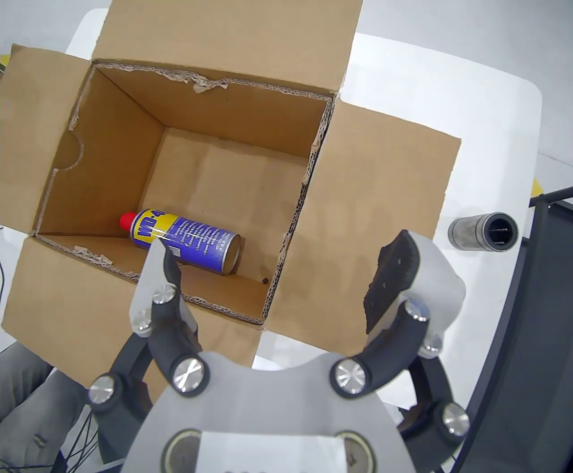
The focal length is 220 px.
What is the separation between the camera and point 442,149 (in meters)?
0.187

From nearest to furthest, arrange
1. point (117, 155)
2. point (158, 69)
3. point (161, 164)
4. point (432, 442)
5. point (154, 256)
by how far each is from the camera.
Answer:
point (432, 442)
point (154, 256)
point (158, 69)
point (117, 155)
point (161, 164)

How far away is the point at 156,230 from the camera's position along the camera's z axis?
308 mm

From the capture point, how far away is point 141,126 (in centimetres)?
33.9

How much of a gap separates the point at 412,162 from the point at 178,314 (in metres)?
0.214

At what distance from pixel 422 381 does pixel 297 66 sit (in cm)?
25.2

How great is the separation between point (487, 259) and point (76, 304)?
1.818ft

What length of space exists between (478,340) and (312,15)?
0.495 meters

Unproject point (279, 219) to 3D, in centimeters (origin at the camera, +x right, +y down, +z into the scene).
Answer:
(-0.3, -1.5, 35.2)

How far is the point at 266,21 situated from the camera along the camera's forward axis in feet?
0.676

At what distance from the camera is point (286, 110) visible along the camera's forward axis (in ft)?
0.792

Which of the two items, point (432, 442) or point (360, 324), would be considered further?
point (360, 324)

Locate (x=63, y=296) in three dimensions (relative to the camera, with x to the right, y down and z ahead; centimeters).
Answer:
(-23.1, 7.3, 21.4)

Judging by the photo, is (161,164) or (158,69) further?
(161,164)

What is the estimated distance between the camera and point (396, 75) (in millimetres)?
355

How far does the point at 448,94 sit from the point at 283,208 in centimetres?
34.7

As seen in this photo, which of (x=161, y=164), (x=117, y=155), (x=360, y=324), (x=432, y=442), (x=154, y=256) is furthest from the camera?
(x=161, y=164)

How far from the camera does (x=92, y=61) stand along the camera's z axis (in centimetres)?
24.2

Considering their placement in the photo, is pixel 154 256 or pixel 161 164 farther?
pixel 161 164

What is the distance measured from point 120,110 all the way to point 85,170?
10.1cm

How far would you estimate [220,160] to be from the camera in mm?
372

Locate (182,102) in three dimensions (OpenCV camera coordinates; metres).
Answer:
(-0.134, -0.173, 0.286)

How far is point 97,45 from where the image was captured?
23.7 cm
